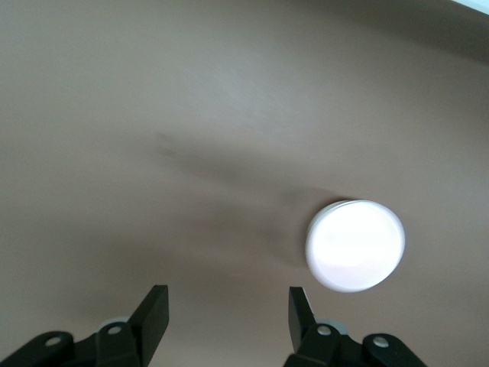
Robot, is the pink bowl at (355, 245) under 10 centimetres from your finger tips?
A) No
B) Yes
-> A)
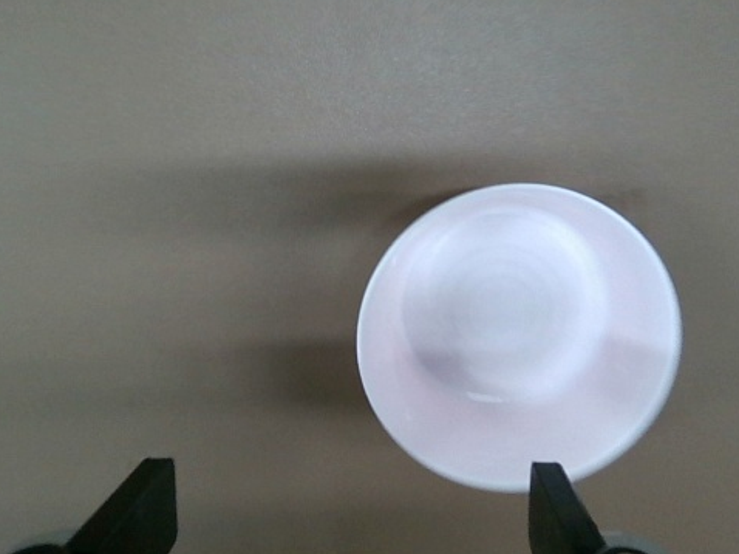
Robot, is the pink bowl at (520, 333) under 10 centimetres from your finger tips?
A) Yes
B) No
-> B)
